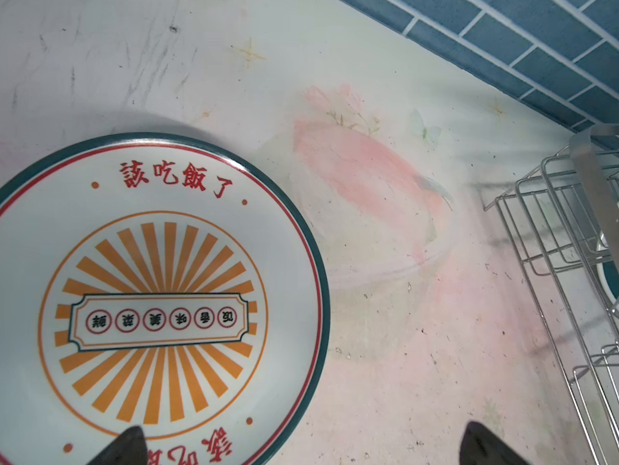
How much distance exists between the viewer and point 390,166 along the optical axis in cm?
31.9

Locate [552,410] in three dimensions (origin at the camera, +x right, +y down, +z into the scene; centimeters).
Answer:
(24.0, 16.5, 31.2)

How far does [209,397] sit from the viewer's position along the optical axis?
166 mm

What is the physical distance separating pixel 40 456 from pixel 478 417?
30.4 centimetres

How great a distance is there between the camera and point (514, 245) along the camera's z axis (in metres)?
0.361

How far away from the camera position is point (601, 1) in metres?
0.380

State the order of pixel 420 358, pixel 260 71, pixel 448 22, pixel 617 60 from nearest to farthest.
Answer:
pixel 420 358, pixel 260 71, pixel 448 22, pixel 617 60

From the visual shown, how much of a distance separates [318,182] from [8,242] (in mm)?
201

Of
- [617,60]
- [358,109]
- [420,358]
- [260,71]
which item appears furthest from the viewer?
[617,60]

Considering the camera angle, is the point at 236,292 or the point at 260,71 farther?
the point at 260,71

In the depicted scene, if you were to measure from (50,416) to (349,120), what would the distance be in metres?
0.294

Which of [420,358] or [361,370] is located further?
[420,358]

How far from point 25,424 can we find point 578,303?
506 millimetres

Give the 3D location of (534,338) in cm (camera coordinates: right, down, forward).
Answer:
(23.3, 10.4, 33.2)

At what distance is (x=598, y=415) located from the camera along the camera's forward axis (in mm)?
337

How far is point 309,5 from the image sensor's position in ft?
1.113

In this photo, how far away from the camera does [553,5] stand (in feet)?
1.270

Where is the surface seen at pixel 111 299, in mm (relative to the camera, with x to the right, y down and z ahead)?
(-103, 33, 162)

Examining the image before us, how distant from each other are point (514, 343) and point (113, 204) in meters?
0.363

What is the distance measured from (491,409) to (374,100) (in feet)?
0.965

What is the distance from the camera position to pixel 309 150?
0.930ft

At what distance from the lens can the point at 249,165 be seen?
20.7 cm

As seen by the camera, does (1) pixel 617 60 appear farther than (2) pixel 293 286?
Yes
